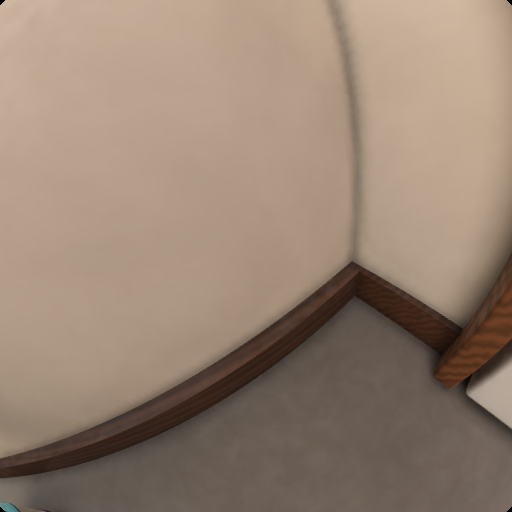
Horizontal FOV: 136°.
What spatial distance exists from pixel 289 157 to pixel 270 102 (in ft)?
0.285

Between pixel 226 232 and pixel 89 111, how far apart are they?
22.6 centimetres

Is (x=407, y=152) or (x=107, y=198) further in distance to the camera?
(x=407, y=152)

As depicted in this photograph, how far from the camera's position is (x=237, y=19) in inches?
5.87

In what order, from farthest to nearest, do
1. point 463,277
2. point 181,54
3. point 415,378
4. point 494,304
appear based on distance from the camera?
point 415,378, point 463,277, point 494,304, point 181,54

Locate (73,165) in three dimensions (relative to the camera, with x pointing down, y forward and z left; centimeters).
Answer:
(-8.9, 14.5, 17.9)

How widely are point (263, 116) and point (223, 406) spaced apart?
21.87 inches

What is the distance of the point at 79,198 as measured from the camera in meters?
0.163

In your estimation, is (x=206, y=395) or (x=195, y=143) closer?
(x=195, y=143)

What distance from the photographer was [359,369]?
1.343ft

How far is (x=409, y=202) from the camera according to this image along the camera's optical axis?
1.077 ft

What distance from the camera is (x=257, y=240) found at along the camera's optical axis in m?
0.326

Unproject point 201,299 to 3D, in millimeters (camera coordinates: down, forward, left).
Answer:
(65, 312, 82)

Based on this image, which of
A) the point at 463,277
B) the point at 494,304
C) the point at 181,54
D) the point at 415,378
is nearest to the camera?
the point at 181,54

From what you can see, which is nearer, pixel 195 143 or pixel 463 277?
pixel 195 143

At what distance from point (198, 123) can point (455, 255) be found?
0.465 m

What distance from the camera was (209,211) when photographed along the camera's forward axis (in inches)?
10.25

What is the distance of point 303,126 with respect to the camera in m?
0.279

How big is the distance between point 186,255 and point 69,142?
0.644 feet

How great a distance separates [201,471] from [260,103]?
2.163 ft

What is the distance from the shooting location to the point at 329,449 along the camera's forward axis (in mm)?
286

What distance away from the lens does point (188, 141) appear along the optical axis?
0.206m

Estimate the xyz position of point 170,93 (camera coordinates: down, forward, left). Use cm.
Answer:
(-17.0, 16.8, 8.9)
